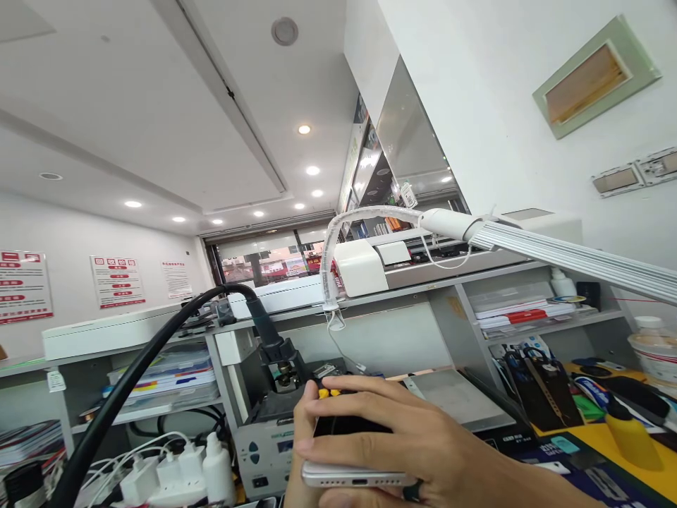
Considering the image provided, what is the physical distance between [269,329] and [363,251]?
0.283 meters

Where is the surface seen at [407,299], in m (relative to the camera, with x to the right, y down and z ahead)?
(0.200, 0.173, 0.657)

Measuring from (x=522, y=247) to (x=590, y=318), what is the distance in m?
0.521

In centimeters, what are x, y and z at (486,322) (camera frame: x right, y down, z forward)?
(30.5, 18.8, 47.2)

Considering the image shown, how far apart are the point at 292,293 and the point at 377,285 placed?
18.0 centimetres

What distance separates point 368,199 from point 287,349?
5.949ft

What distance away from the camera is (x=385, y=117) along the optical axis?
1069 mm

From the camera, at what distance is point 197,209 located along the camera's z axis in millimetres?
3371

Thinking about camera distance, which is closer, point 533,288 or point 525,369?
point 525,369

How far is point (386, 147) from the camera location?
46.14 inches

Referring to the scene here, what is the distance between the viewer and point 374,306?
25.79 inches

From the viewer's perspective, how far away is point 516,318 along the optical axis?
18.59 inches

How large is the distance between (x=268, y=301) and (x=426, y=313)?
1.488 ft

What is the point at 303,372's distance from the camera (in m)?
0.459

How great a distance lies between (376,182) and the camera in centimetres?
167.7

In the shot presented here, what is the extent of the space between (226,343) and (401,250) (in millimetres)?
453

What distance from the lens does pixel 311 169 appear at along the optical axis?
2.711 metres

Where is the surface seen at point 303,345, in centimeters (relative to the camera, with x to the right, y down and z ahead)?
(-10.4, 35.8, 66.0)

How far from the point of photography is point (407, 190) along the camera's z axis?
1110mm
